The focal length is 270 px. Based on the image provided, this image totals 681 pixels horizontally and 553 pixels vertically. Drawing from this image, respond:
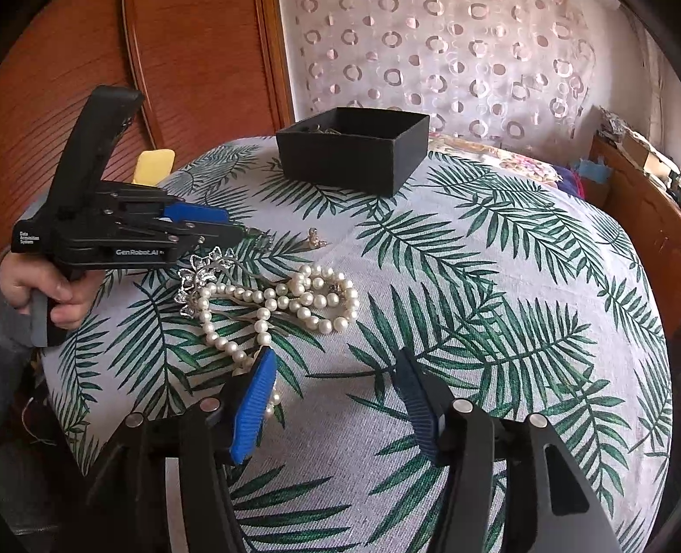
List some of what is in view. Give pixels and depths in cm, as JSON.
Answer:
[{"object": "silver flower hairpiece", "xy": [204, 275], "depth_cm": 17.2}]

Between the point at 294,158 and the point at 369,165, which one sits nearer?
the point at 369,165

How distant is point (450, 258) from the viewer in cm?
17.6

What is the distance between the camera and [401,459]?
0.095 meters

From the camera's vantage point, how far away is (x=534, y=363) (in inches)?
4.57

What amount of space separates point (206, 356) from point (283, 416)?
0.199ft

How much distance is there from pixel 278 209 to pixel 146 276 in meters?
0.138

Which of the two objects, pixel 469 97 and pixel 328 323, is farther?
pixel 469 97

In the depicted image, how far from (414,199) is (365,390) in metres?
0.177

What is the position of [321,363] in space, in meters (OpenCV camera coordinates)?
(-0.010, 0.044, 0.132)

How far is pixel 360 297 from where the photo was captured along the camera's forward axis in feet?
0.528

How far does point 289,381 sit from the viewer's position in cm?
12.7

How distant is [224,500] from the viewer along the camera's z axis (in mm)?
41

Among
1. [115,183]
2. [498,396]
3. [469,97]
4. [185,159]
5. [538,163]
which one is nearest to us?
[498,396]

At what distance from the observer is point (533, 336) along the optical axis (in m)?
0.128

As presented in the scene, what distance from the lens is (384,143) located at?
0.653ft

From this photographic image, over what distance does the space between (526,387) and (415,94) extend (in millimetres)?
2140

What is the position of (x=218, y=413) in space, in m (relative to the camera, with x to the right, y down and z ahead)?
(-0.039, 0.043, 0.071)
